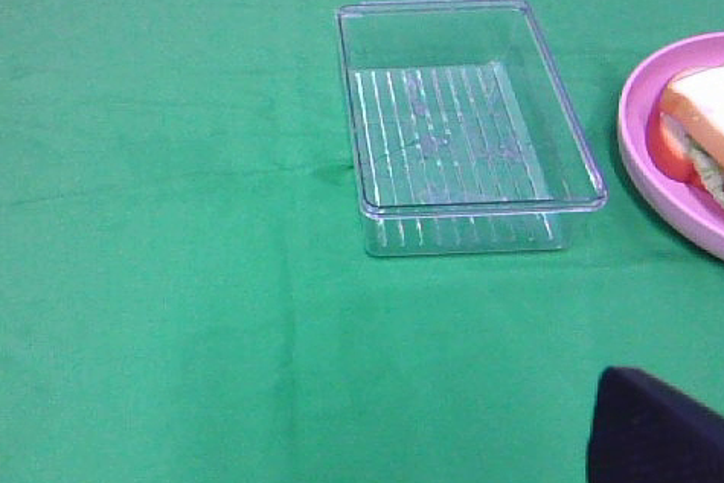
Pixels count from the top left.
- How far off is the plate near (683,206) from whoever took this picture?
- Around 436 millimetres.
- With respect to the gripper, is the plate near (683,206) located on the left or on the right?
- Right.
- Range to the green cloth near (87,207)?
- Around 473 millimetres.
